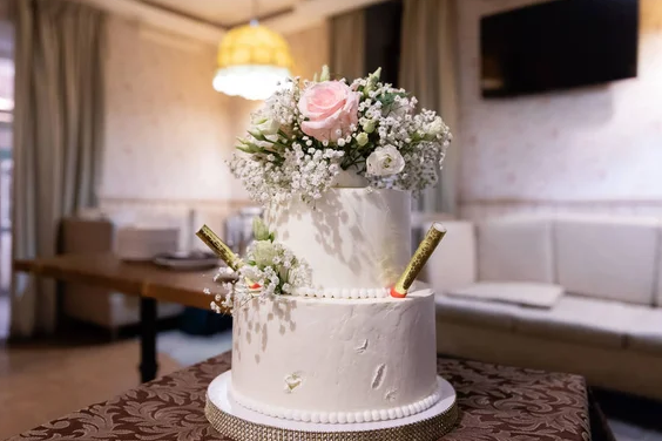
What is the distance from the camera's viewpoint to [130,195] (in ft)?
15.8

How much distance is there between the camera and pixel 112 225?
3758 millimetres

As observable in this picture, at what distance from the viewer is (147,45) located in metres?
4.95

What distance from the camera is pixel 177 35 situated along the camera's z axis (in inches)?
205

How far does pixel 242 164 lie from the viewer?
108 cm

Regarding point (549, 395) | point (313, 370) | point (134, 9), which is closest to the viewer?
point (313, 370)

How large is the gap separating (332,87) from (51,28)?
3990 millimetres

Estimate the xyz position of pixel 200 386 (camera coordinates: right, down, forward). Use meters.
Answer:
(-0.29, 0.37, 1.17)

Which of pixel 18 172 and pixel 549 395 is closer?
pixel 549 395

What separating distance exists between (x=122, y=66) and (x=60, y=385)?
294 centimetres

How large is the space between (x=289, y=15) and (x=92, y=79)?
1836 mm

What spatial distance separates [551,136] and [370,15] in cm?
183

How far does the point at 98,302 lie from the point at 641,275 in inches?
144

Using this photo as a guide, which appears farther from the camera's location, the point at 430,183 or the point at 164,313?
the point at 164,313

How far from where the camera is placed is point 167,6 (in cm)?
488

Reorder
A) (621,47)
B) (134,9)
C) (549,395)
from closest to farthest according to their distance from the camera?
1. (549,395)
2. (621,47)
3. (134,9)

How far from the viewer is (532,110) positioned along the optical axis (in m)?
3.69

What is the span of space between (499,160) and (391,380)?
3190 millimetres

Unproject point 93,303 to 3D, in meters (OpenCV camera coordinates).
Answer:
(-1.81, 0.63, 3.98)

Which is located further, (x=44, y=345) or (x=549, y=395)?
(x=44, y=345)

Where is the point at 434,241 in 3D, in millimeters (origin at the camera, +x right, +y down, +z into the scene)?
(187, 37, 942)

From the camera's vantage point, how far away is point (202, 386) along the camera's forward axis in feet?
3.83

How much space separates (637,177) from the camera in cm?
324
